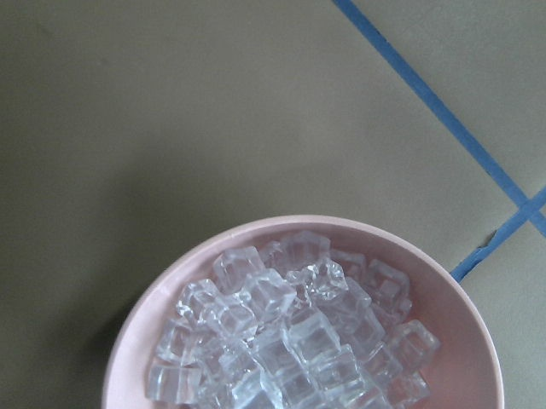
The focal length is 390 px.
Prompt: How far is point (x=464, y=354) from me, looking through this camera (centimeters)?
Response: 22.0 cm from the camera.

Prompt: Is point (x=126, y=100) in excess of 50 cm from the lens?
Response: No.

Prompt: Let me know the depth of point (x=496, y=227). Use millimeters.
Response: 295 mm, roughly.

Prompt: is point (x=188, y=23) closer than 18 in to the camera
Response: Yes.

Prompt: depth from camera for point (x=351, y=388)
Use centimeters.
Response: I'd say 24.2 cm.

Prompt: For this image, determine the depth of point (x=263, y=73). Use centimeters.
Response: Maybe 28.7 cm.

